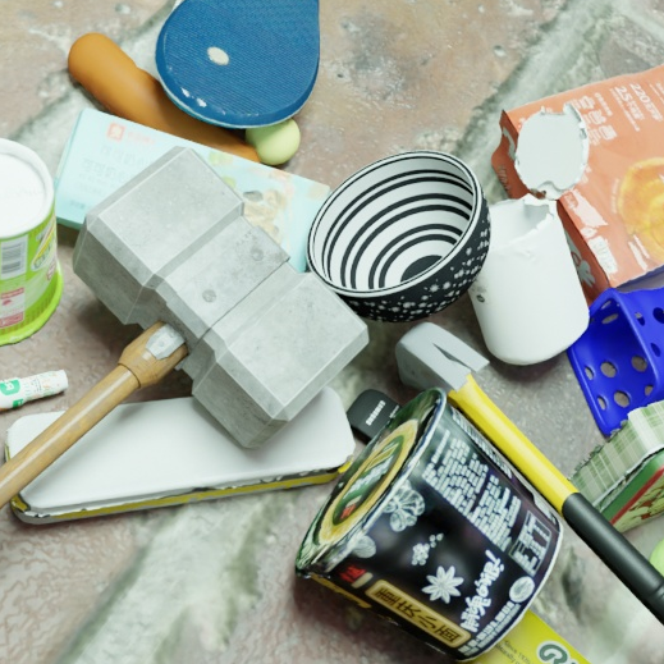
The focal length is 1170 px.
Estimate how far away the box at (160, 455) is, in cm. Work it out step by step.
Edges: (9, 455), (345, 416)
Actual span ≈ 20.6 cm
Span in pixels = √((345 - 9)² + (455 - 416)²) = 338 px
Depth = focal length · actual span / span in pixels = 1170 · 20.6 / 338 = 71.3 cm
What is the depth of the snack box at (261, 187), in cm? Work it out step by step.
Edges: (58, 162), (308, 236)
Actual span ≈ 17.5 cm
Span in pixels = √((308 - 58)² + (236 - 162)²) = 261 px
Depth = focal length · actual span / span in pixels = 1170 · 17.5 / 261 = 78.4 cm
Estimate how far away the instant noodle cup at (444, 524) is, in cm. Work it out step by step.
Edges: (448, 396), (327, 588)
Actual span ≈ 13.5 cm
Span in pixels = √((448 - 327)² + (588 - 396)²) = 227 px
Depth = focal length · actual span / span in pixels = 1170 · 13.5 / 227 = 69.6 cm
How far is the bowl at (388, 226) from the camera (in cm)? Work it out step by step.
Edges: (307, 238), (491, 238)
Actual span ≈ 11.9 cm
Span in pixels = 491 - 307 = 184 px
Depth = focal length · actual span / span in pixels = 1170 · 11.9 / 184 = 75.7 cm
